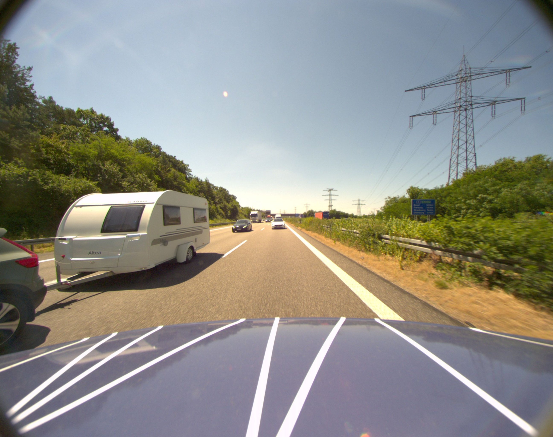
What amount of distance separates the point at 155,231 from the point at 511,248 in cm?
759

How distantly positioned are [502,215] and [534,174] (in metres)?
19.1

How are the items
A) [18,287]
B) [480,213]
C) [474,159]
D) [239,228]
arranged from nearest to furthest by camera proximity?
[18,287], [239,228], [480,213], [474,159]

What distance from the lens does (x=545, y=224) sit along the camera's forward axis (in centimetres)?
1868

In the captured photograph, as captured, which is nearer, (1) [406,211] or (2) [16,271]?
(2) [16,271]

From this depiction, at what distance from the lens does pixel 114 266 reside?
15.3 ft

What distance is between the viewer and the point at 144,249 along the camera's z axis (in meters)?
4.80

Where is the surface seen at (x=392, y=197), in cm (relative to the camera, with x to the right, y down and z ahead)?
(3113, -623, 5261)

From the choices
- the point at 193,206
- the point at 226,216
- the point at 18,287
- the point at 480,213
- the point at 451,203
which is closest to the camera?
the point at 18,287

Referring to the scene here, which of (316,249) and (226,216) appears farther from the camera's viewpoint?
(226,216)

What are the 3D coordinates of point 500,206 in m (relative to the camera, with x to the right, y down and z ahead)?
(27.44, -1.73, 23.93)

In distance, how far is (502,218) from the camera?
2335 centimetres

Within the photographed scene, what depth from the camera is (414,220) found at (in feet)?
126

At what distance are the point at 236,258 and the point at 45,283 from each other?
5.60 metres

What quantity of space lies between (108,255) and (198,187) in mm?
56677

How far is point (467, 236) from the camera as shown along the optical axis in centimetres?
412

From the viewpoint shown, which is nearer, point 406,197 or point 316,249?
point 316,249

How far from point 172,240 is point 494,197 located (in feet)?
113

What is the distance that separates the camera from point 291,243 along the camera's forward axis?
1205 centimetres

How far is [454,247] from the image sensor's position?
4.49m

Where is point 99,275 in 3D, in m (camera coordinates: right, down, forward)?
(-4.28, 1.32, 4.66)

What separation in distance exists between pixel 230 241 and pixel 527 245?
43.8 ft

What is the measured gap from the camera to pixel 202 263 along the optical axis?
24.8ft
